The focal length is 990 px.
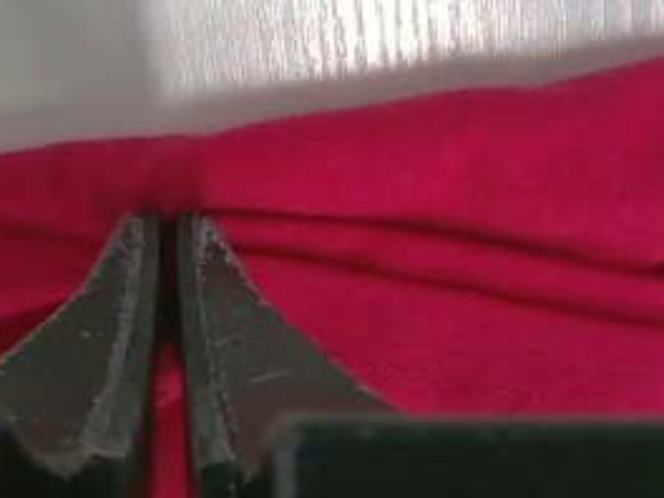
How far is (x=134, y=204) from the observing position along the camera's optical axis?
0.143m

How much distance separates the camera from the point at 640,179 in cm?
15.4

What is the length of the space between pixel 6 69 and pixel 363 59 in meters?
0.053

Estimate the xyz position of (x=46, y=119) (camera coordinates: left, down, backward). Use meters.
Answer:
(0.042, -0.019, -0.141)

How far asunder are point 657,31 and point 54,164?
0.307 ft

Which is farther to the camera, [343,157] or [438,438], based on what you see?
[343,157]

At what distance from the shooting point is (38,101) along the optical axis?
0.140 meters

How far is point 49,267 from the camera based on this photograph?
14.3 centimetres

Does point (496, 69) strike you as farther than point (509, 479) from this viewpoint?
Yes

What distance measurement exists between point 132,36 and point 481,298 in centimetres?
6.7

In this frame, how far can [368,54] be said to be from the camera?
14.8cm

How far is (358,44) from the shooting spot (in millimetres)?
147

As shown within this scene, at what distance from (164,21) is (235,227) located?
3.2 cm

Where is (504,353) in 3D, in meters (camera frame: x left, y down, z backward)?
(-0.026, 0.016, -0.162)

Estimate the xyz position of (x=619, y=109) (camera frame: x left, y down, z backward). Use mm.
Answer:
(-42, -21, -151)

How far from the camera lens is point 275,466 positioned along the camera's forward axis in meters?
0.036

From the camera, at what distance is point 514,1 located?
0.488 feet

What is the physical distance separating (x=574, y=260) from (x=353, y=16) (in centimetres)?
5.1

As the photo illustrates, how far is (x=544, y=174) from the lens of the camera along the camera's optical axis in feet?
0.497
